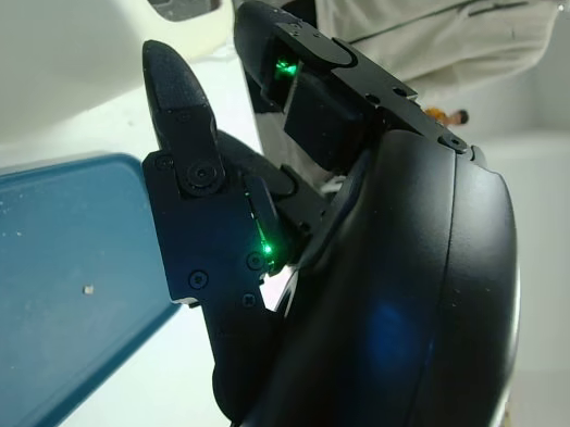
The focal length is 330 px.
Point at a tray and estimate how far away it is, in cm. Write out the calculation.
Pixel: (35, 276)
Endpoints: (62, 163), (62, 421)
Apparent size = 421 - 163 = 258 px
True size ≈ 19.0 cm
Depth = focal length * true size / apparent size = 330 * 19.0 / 258 = 24.3 cm
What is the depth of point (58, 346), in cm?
23.6
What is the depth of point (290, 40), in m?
0.099
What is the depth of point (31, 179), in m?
0.234
